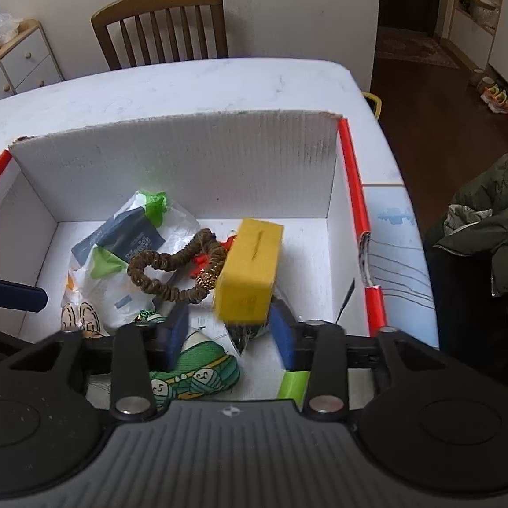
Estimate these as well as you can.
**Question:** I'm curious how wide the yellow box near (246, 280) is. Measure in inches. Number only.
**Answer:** 1.1

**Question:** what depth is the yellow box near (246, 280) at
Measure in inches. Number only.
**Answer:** 6.8

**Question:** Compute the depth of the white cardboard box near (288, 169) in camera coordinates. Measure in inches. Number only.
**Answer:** 9.5

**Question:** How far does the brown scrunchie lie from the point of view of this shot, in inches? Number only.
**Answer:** 9.9

